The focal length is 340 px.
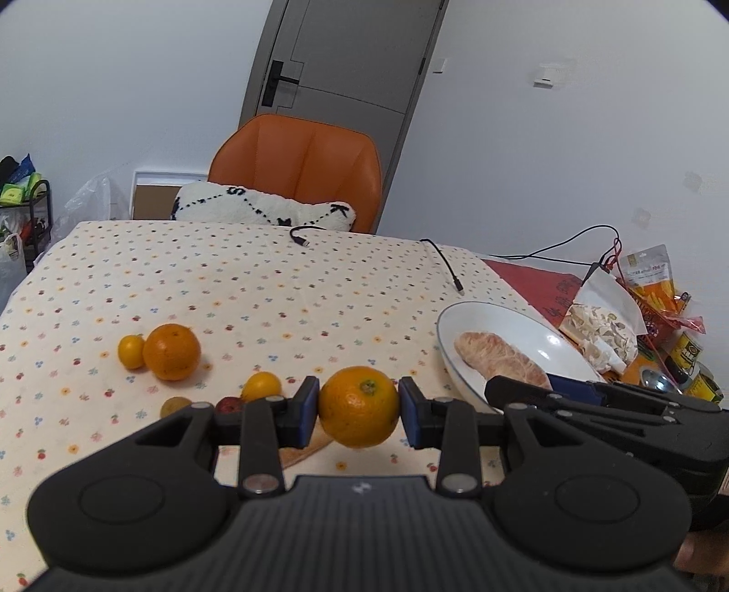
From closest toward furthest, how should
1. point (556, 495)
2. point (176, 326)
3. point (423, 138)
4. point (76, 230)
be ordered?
point (556, 495)
point (176, 326)
point (76, 230)
point (423, 138)

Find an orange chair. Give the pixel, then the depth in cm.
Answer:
[301,169], 90.5 cm

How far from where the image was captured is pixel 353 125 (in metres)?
1.61

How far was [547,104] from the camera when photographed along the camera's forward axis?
919mm

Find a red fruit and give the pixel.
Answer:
[228,404]

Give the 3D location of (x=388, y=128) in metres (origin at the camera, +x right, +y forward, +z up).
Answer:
(0.151, 1.686, 0.968)

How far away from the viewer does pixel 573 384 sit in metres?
0.18

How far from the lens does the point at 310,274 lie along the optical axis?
0.41m

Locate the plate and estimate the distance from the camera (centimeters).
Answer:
(538,328), 38.0 centimeters

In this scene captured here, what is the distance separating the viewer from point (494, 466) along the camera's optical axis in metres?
0.23

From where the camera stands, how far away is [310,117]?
1504 mm

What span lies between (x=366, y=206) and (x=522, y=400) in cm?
76.2

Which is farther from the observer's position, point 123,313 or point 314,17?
point 314,17

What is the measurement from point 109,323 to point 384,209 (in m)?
1.84

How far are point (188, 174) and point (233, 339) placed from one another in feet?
4.96

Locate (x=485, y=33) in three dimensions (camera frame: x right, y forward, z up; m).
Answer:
(0.579, 1.115, 1.252)

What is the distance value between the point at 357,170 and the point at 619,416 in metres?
0.87

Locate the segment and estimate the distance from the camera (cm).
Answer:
(497, 360), 19.5 cm

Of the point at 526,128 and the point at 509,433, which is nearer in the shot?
the point at 509,433

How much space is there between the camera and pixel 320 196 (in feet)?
3.00

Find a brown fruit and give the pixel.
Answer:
(176, 405)

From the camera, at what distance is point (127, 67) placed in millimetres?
982
